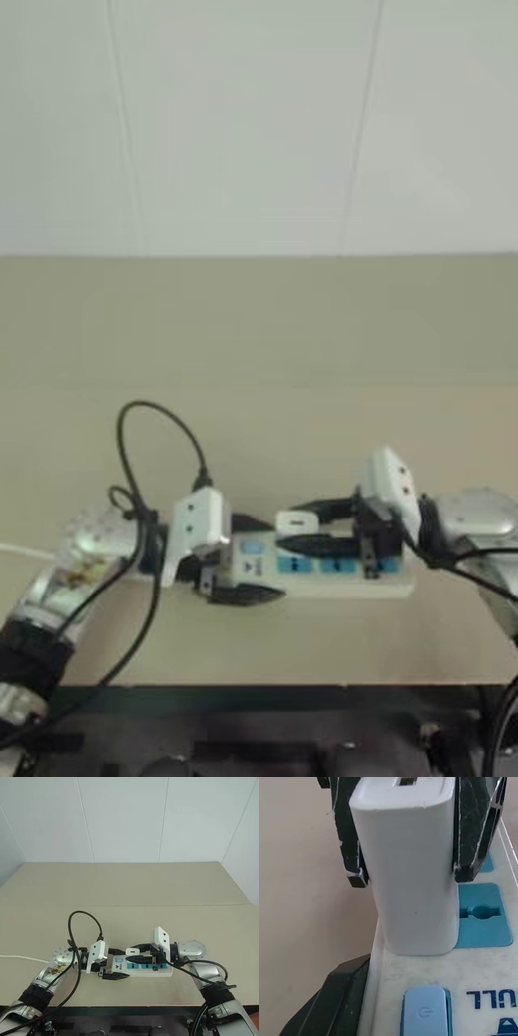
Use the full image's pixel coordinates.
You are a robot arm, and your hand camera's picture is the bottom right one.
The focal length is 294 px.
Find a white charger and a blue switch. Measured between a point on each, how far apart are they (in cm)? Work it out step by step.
White charger: pixel (411, 874), depth ≈ 6.9 cm
Blue switch: pixel (426, 1022), depth ≈ 7.4 cm
Difference in the image plane ≈ 3.6 cm
Depth difference = 7.4 − 6.9 = 0.5 cm
Distance = √(difference in the image plane² + depth difference²) = √(3.6² + 0.5²) = 3.6 cm
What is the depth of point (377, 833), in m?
0.062
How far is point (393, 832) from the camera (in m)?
0.062
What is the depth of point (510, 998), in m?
0.082
